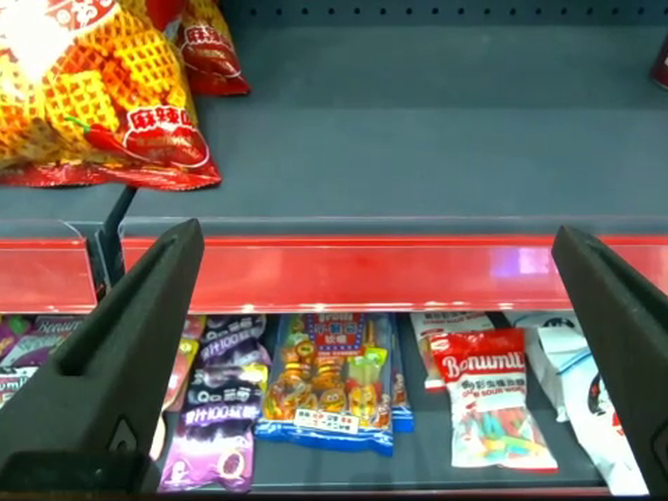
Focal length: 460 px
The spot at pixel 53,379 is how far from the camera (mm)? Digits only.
74
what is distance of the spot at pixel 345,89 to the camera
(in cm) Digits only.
35.6
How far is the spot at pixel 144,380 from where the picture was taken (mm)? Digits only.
86
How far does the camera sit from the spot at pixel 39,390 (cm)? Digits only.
7.2
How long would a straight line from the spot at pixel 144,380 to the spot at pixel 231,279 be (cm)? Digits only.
16.1
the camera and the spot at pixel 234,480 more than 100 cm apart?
no
